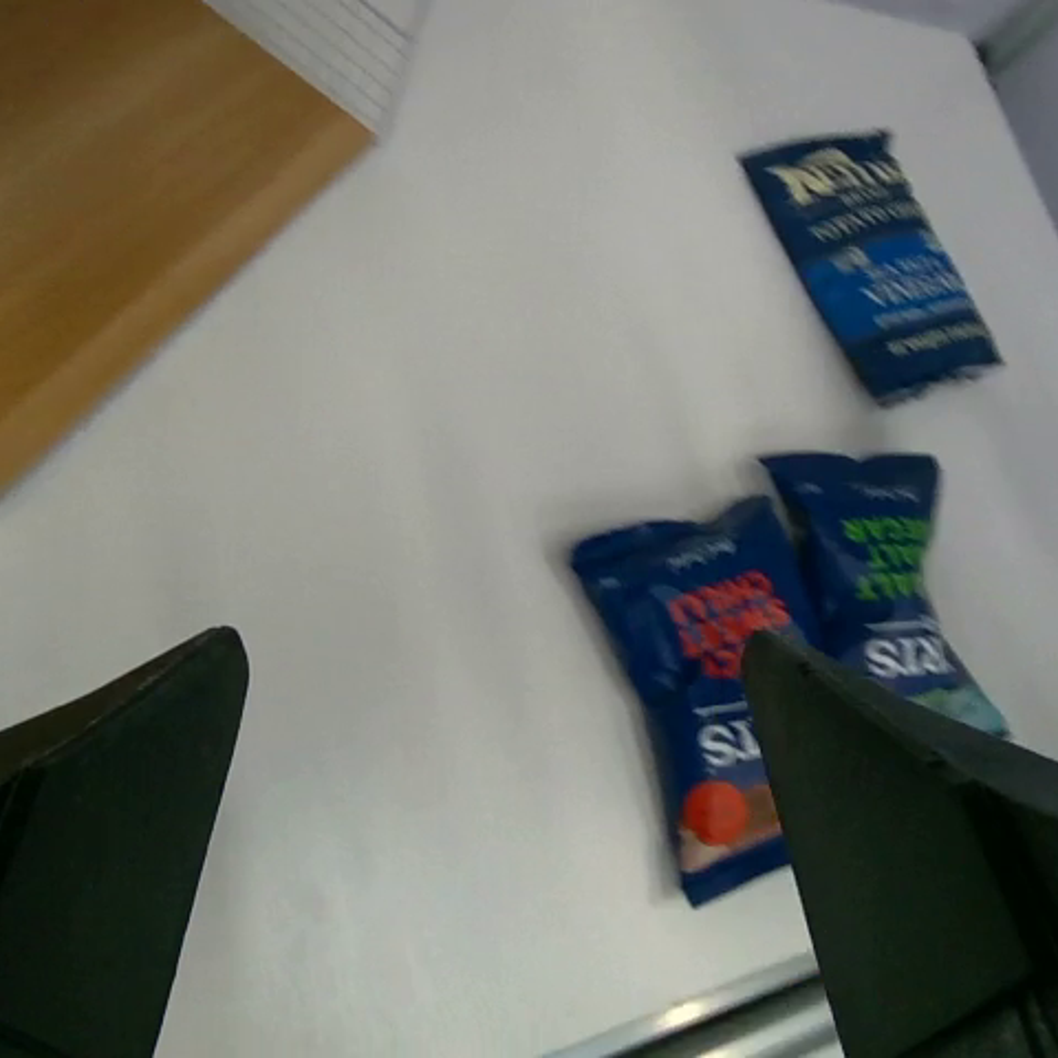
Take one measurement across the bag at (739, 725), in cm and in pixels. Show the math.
Real size ~ 17.7 cm
Opposite edges: (669, 522), (785, 859)
Size in the image = sqrt((785 - 669)**2 + (859 - 522)**2) = 356 px
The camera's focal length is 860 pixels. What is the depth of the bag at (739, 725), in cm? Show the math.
Distance = focal length * real size / size in the image = 860 * 17.7 / 356 = 42.8 cm
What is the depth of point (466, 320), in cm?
48.1
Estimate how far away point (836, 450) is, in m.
0.562
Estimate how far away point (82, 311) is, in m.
0.385
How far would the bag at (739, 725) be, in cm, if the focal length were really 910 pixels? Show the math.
Distance = focal length * real size / size in the image = 910 * 17.7 / 356 = 45.2 cm
